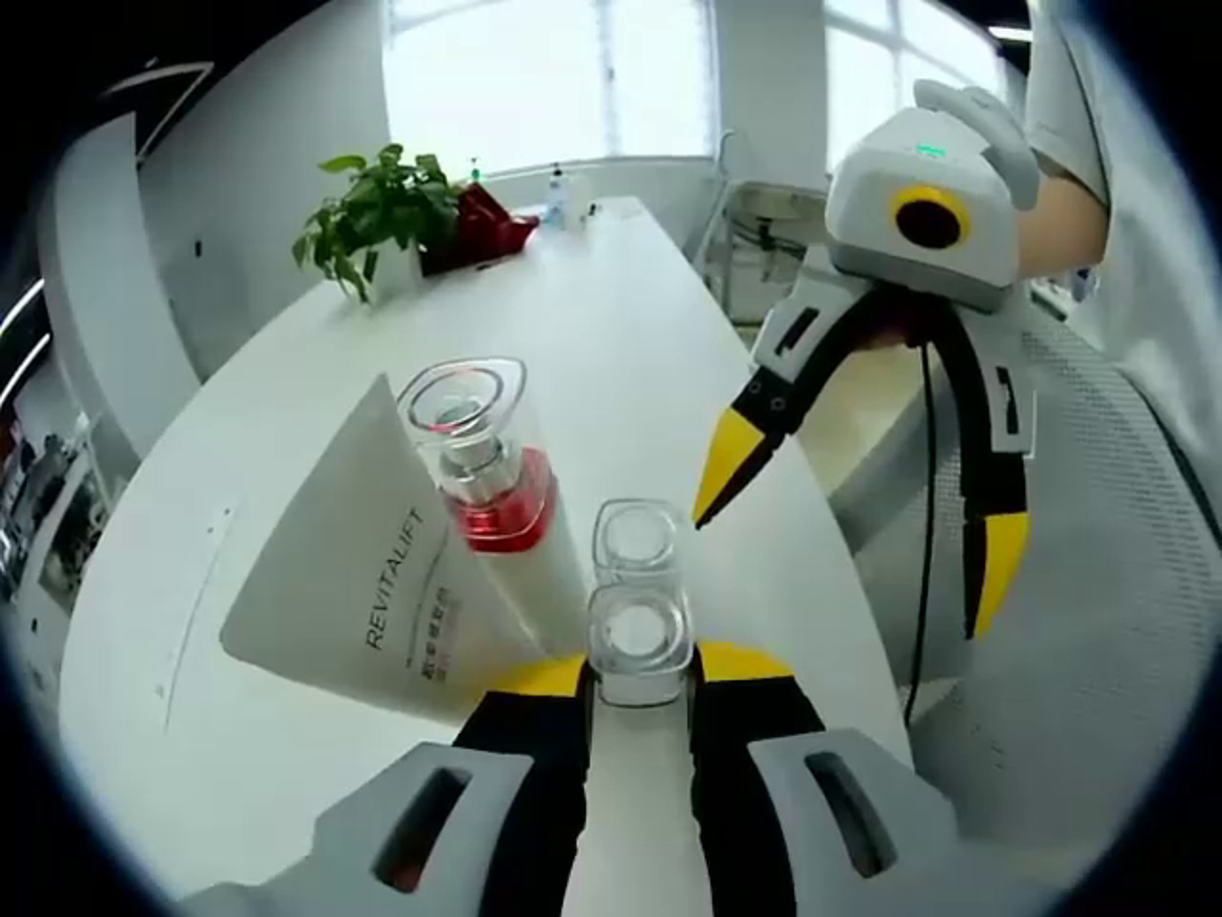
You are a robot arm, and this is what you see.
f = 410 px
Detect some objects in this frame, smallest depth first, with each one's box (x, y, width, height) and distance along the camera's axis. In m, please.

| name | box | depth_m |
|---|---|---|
| clear pump bottle | [399, 357, 187, 300] | 0.098 |
| green potted plant | [292, 143, 166, 161] | 0.567 |
| red bag | [420, 183, 120, 94] | 0.763 |

